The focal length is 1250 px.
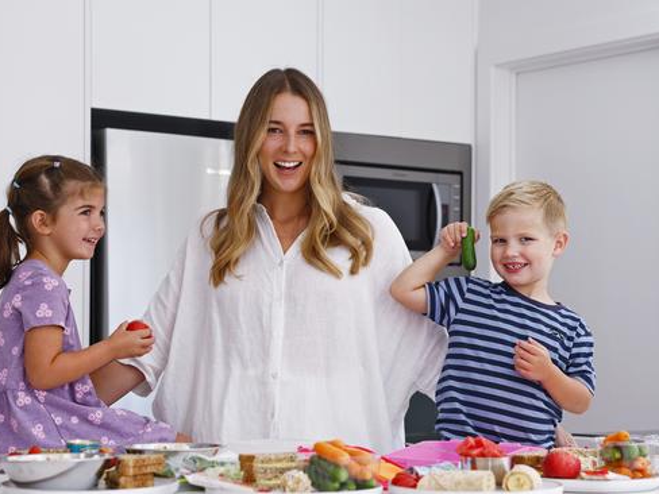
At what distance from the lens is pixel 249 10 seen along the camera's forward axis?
3.85 metres

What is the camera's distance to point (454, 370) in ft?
7.30

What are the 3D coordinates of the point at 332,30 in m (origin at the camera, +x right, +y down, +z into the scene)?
(0.01, -0.70, 4.05)

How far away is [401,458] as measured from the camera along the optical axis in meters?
1.73

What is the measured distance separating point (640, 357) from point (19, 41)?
214cm

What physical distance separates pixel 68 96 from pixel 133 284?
1.79 feet

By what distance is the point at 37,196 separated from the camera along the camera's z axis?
2346 millimetres

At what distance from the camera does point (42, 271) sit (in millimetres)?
2228

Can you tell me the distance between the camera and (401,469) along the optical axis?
1.66 m

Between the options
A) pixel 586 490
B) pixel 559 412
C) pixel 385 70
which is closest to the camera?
pixel 586 490

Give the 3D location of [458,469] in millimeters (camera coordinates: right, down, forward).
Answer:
(156, 268, 1512)

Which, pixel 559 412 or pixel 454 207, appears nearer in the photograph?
pixel 559 412

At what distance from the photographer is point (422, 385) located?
2390 mm

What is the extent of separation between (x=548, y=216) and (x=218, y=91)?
5.91 feet

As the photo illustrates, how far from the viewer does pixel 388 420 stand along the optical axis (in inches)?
93.1

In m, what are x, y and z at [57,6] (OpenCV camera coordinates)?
(-0.74, -0.66, 3.43)

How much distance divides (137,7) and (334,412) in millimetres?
1710

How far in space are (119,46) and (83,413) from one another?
1.60 m

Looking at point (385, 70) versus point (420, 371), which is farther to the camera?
point (385, 70)

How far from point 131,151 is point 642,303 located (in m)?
1.70

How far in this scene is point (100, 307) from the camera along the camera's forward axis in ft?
11.3

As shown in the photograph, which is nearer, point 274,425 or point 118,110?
point 274,425

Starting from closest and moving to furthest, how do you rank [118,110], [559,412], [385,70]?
[559,412], [118,110], [385,70]
